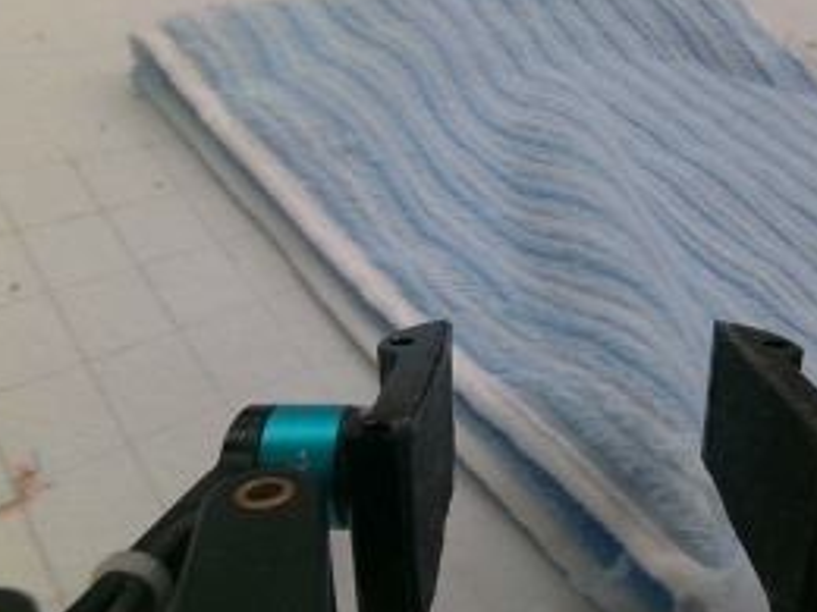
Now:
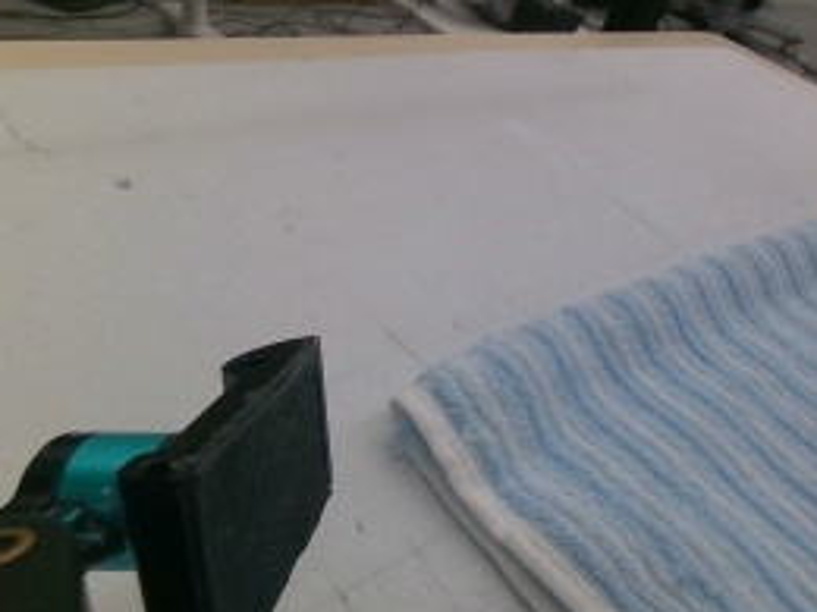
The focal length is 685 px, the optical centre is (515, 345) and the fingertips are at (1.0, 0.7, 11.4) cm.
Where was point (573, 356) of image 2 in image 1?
[310, 21]
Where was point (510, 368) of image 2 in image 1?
[242, 17]
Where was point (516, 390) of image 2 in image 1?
[244, 29]
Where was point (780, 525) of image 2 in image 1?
[465, 146]
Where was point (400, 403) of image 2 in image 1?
[135, 35]
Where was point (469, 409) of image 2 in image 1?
[195, 36]
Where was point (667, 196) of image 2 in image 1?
out of view
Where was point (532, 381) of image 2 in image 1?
[263, 28]
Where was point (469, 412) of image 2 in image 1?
[195, 38]
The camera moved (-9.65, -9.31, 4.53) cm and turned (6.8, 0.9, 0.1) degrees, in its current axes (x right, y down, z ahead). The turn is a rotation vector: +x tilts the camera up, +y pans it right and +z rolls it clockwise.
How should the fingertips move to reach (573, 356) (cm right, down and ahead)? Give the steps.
In image 1: (310, 21)
Lens distortion: small
With the camera's turn undone = (310, 21) rotated by (-6.8, -0.9, -0.1) degrees = (308, 115)
Parallax in x = 308 - 573 = -265 px
Pixels from centre = 308 - 515 = -207 px
Depth = (focal length * move right - pixels from centre * move ahead) / parallax = (685 * (-9.65) - (-207) * 4.53) / (-265) = (-6610.25 - (-937.71)) / (-265) = -5672.54 / (-265) = 21.4 cm
Right of the camera = (x - centre x) * depth / focal length = (573 - 515) * 21.4 / 685 = 1.8 cm
Down from the camera = (y - centre y) * depth / focal length = (356 - 345) * 21.4 / 685 = 0.3 cm
From the fingertips = (right, down, depth) - fingertips = (1.8, 0.3, 21.4) - (1.0, 0.7, 11.4) = (0.8, -0.4, 10.0) cm
If I closed now, would that point be between the fingertips? no
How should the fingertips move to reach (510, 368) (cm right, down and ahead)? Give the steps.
In image 1: (242, 17)
Lens distortion: small
With the camera's turn undone = (242, 17) rotated by (-6.8, -0.9, -0.1) degrees = (242, 111)
Parallax in x = 242 - 510 = -268 px
Pixels from centre = 242 - 515 = -273 px
Depth = (focal length * move right - pixels from centre * move ahead) / parallax = (685 * (-9.65) - (-273) * 4.53) / (-268) = (-6610.25 - (-1236.69)) / (-268) = -5373.56 / (-268) = 20.1 cm
Right of the camera = (x - centre x) * depth / focal length = (510 - 515) * 20.1 / 685 = -0.1 cm
Down from the camera = (y - centre y) * depth / focal length = (368 - 345) * 20.1 / 685 = 0.7 cm
From the fingertips = (right, down, depth) - fingertips = (-0.1, 0.7, 20.1) - (1.0, 0.7, 11.4) = (-1.1, 0.0, 8.7) cm
If I closed now, would that point be between the fingertips? no
